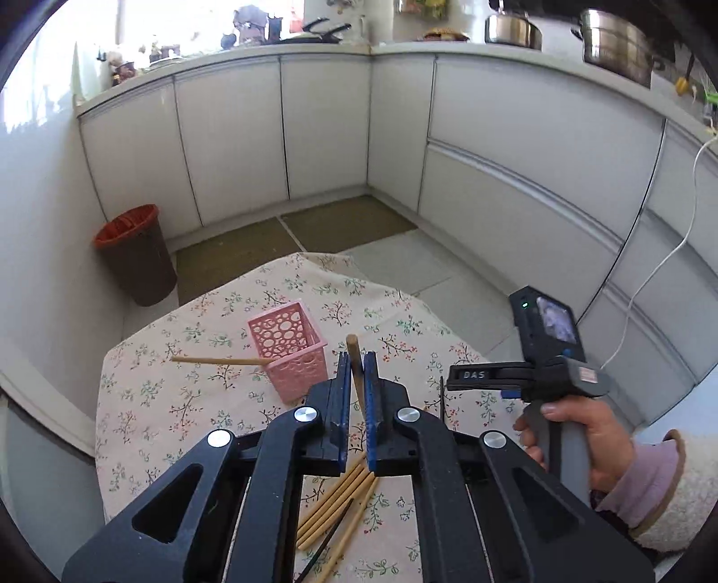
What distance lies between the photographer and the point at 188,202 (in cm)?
91.2

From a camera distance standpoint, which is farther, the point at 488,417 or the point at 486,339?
the point at 486,339

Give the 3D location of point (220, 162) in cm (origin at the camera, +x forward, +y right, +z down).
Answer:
(88.9, -54.5, -51.1)

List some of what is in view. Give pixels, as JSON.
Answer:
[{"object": "bamboo chopstick", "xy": [354, 358]}, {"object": "pink perforated holder", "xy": [289, 350]}]

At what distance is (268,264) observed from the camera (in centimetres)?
51.9

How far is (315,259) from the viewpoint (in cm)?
59.5

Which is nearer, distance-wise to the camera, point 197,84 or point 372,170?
point 197,84

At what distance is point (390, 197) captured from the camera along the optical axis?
1.261 m

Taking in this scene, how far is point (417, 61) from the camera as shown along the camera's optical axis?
2.334 feet

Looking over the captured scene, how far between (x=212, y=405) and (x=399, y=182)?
1081mm

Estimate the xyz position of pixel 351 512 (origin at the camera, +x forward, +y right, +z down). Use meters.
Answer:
(0.236, -0.010, 0.243)

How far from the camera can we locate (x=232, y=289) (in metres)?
0.467

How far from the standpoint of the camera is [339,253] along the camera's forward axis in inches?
40.43

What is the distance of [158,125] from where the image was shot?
0.649 m

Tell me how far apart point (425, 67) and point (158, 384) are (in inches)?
44.71

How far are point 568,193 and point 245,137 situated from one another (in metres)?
1.093

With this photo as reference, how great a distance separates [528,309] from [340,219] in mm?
1076
